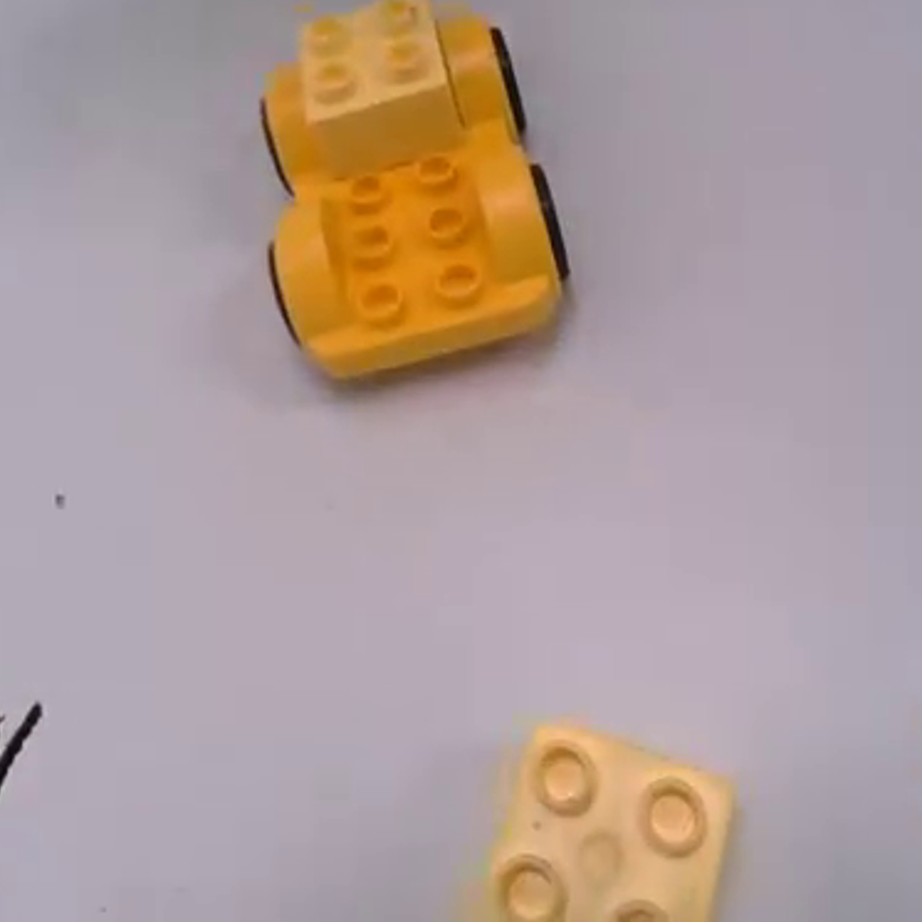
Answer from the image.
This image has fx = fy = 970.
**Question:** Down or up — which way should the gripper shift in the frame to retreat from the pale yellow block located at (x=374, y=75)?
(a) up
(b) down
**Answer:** (b)

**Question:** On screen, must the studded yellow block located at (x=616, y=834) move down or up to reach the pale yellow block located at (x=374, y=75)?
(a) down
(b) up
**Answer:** (b)

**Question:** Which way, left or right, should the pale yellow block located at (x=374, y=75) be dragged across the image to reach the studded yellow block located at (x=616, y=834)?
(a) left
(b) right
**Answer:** (b)

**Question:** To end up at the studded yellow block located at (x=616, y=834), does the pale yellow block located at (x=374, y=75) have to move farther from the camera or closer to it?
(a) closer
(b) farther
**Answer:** (a)

